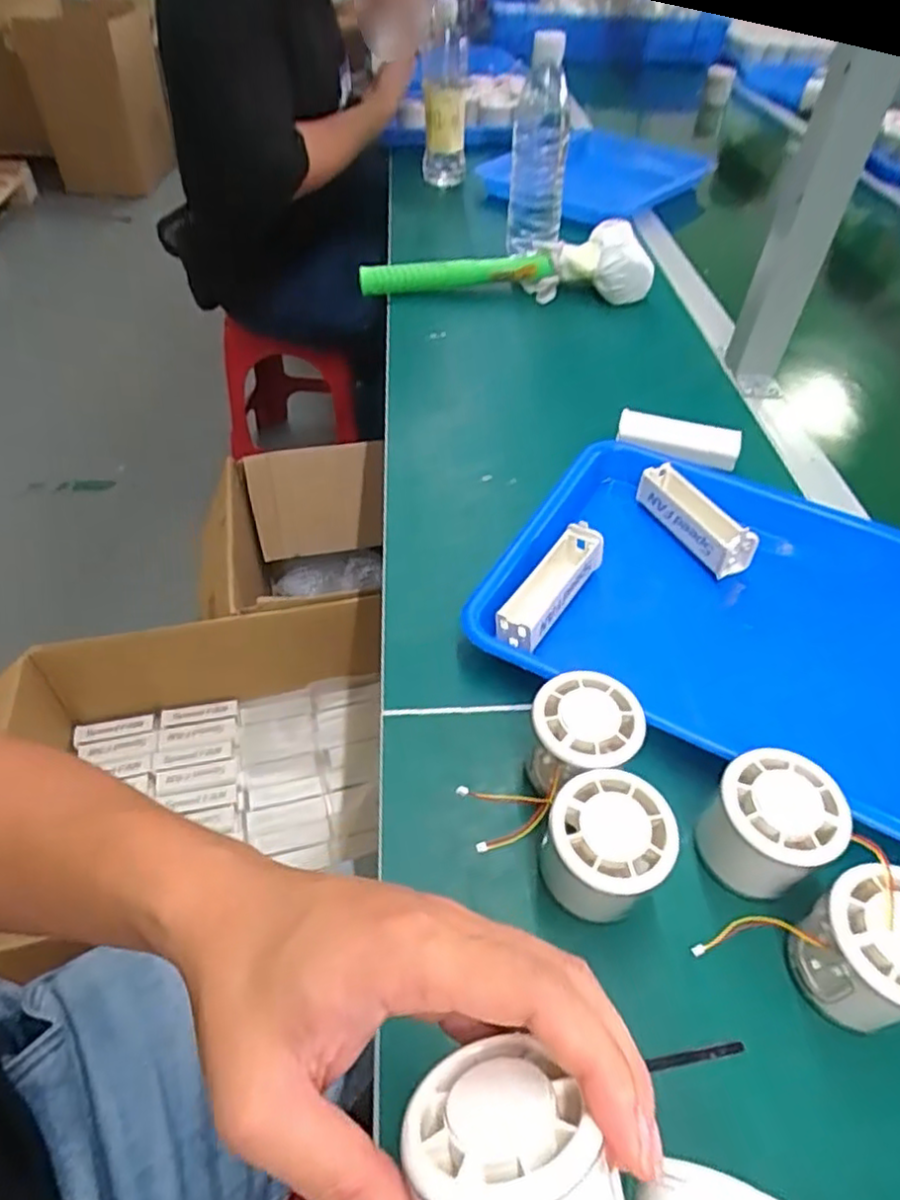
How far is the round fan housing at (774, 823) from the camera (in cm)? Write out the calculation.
Edges: (702, 863), (833, 778)
Real size ≈ 7.8 cm
Apparent size = √((833 − 702)² + (863 − 778)²) = 156 px
Focal length ≈ 680 px
Distance from the camera = focal length × real size ÷ apparent size = 680 × 7.8 ÷ 156 = 34.0 cm
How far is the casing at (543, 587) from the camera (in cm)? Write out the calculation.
Edges: (594, 529), (505, 644)
Real size ≈ 9.8 cm
Apparent size = √((594 − 505)² + (644 − 529)²) = 145 px
Distance from the camera = focal length × real size ÷ apparent size = 680 × 9.8 ÷ 145 = 46.0 cm
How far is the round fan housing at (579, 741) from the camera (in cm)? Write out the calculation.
Edges: (557, 675), (557, 790)
Real size ≈ 6.3 cm
Apparent size = 790 − 675 = 115 px
Distance from the camera = focal length × real size ÷ apparent size = 680 × 6.3 ÷ 115 = 37.3 cm
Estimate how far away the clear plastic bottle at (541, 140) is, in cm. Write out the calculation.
Edges: (546, 29), (530, 250)
Real size ≈ 25.3 cm
Apparent size = √((546 − 530)² + (250 − 29)²) = 222 px
Distance from the camera = focal length × real size ÷ apparent size = 680 × 25.3 ÷ 222 = 77.5 cm
